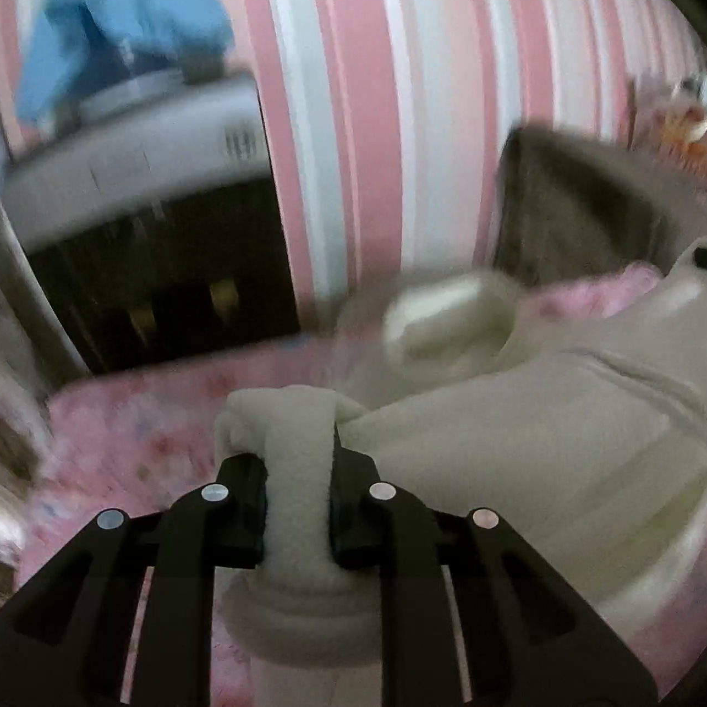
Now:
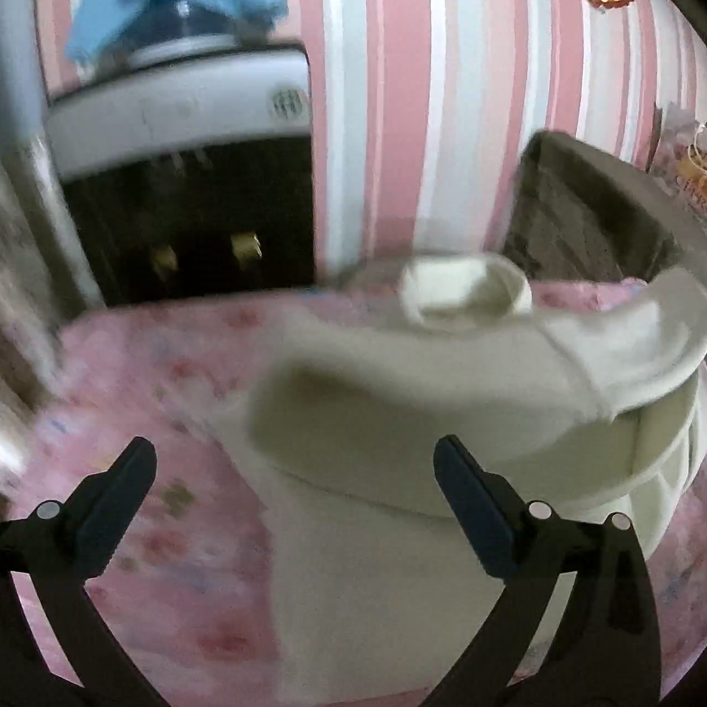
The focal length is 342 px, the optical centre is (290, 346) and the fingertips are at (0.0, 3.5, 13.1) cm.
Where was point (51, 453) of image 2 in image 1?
[43, 536]
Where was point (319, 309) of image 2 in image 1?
[299, 364]
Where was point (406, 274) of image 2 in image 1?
[390, 310]
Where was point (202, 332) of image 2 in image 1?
[181, 401]
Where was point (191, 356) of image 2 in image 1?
[172, 429]
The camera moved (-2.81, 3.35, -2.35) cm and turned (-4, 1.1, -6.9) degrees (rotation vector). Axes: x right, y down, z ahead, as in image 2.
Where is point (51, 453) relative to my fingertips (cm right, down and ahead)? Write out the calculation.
In image 1: (43, 536)
Lens distortion: too large to triangulate
Depth by eye ≈ 25.0 cm
Right of the camera ≈ -22.3 cm
Down from the camera ≈ 10.0 cm
Offset = (right, down, depth) − fingertips = (-22.3, 10.0, 25.0) − (0.0, 3.5, 13.1) = (-22.3, 6.5, 11.9) cm
Is that point where the fingertips would close? no
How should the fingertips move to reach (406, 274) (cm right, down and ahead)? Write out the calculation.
In image 1: (390, 310)
Lens distortion: too large to triangulate
Depth by eye ≈ 34.3 cm
Right of the camera ≈ 12.3 cm
Down from the camera ≈ -7.6 cm
Offset = (right, down, depth) − fingertips = (12.3, -7.6, 34.3) − (0.0, 3.5, 13.1) = (12.3, -11.1, 21.2) cm
Is that point where the fingertips would close? no
